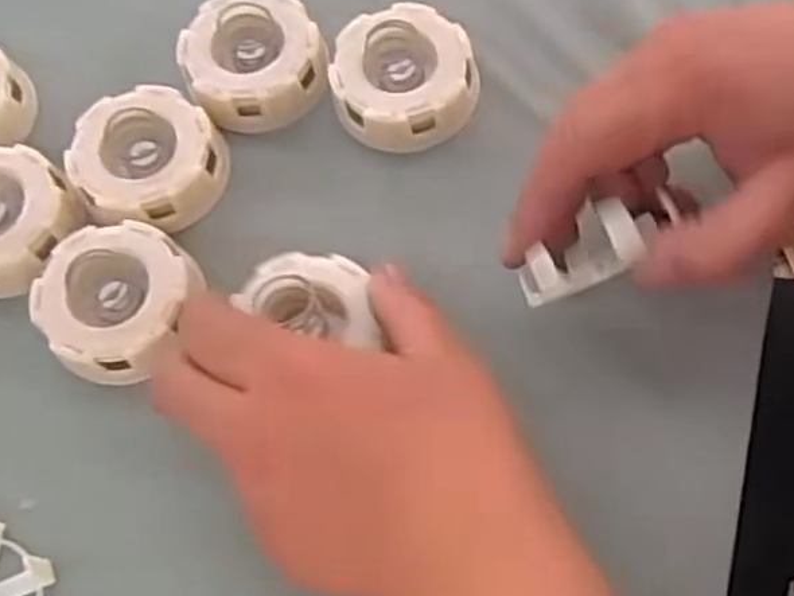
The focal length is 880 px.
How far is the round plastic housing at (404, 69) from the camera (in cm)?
37.4
